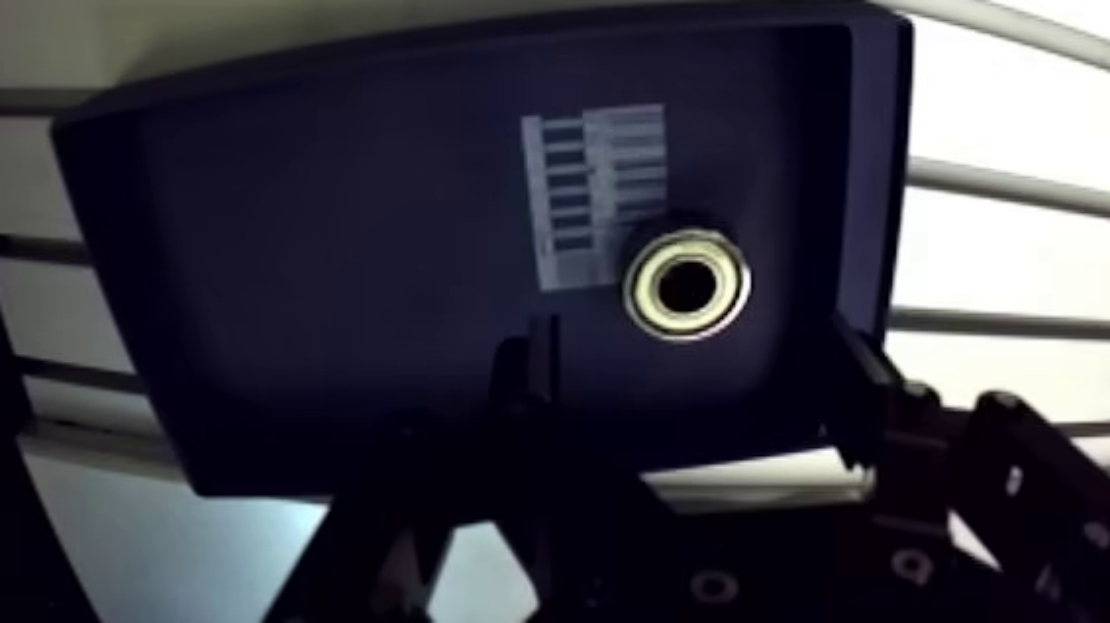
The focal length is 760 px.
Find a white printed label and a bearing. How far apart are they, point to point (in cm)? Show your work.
White printed label: pixel (593, 191), depth ≈ 19.5 cm
Bearing: pixel (685, 285), depth ≈ 20.2 cm
Gap across the image ≈ 3.5 cm
Depth gap = 20.2 − 19.5 = 0.7 cm
Straight-line distance = √(gap across the image² + depth gap²) = √(3.5² + 0.7²) = 3.6 cm
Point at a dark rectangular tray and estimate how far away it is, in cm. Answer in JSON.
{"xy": [316, 239], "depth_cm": 20.1}
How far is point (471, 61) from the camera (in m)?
0.179
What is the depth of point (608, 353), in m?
0.218
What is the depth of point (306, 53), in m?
0.171
